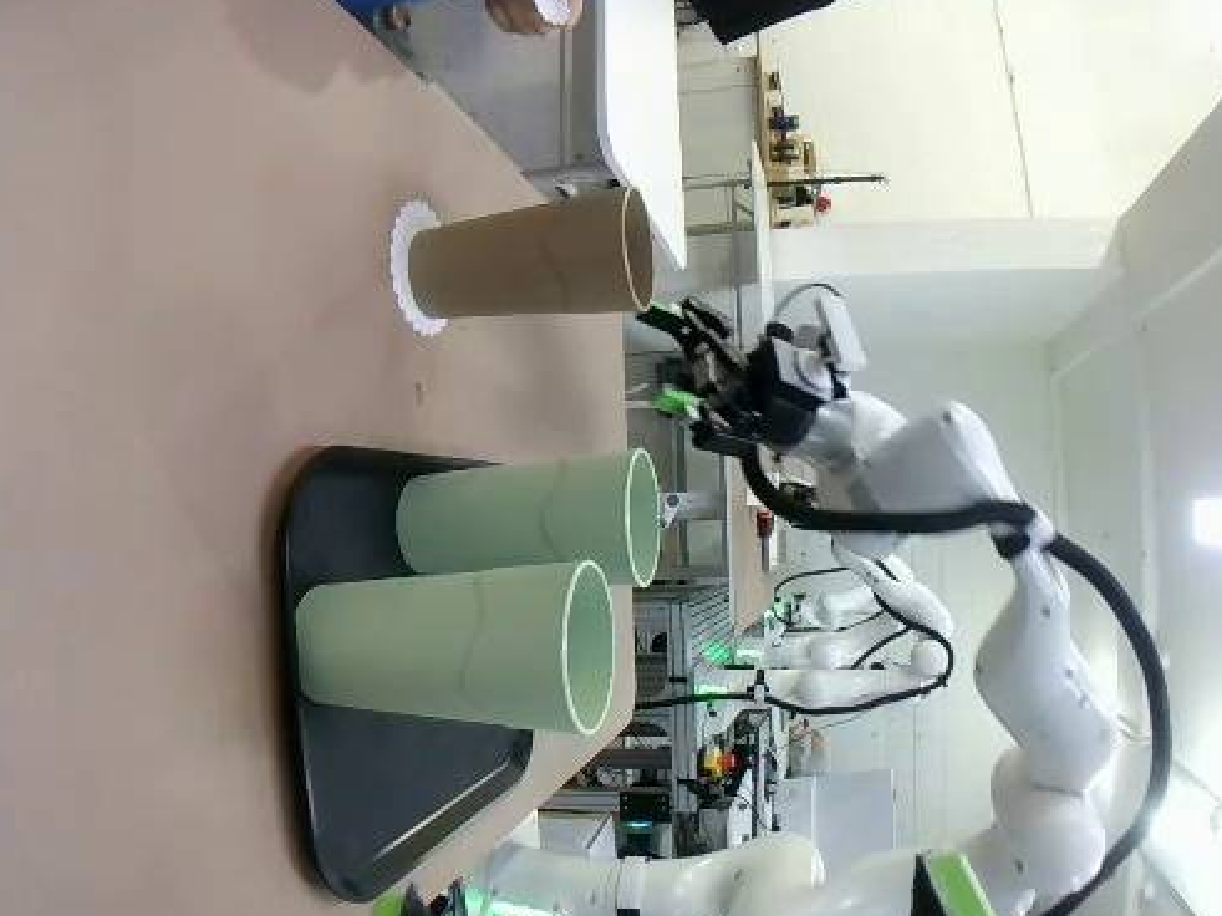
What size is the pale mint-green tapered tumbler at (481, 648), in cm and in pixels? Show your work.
Real size ≈ 17.0 cm
Edges: (297, 648), (613, 648)
Size in pixels = 613 − 297 = 316 px
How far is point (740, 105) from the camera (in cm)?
414.0
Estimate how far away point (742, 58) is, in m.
4.20
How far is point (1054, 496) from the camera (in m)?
4.96
